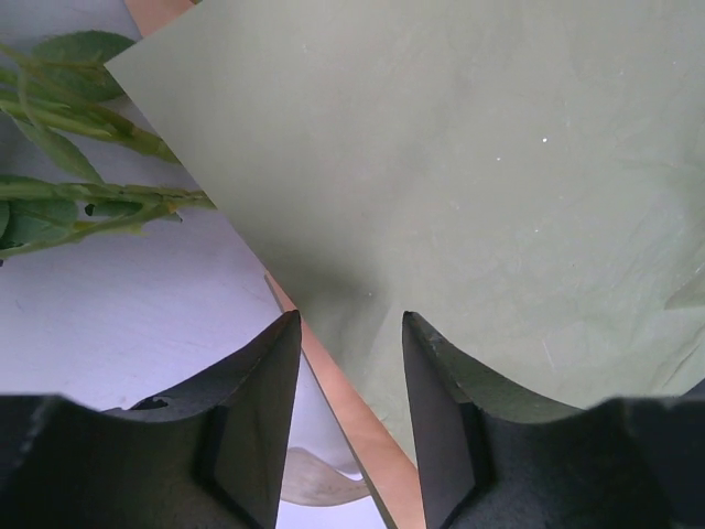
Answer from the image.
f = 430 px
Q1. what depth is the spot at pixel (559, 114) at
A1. 6.2 inches

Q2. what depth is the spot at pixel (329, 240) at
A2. 6.0 inches

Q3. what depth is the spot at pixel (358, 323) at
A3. 6.8 inches

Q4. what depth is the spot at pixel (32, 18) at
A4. 4.4 inches

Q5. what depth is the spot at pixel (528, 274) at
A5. 7.3 inches

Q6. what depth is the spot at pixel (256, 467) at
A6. 3.4 inches

